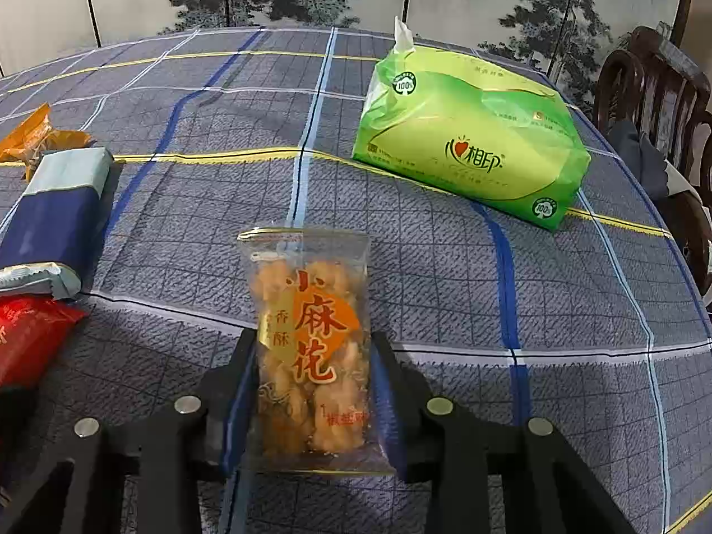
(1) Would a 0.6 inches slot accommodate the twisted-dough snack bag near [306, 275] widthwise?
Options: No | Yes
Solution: No
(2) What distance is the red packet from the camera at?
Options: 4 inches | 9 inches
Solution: 4 inches
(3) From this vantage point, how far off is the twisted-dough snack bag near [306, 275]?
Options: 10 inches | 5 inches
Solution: 5 inches
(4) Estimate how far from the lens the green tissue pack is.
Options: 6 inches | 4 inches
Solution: 6 inches
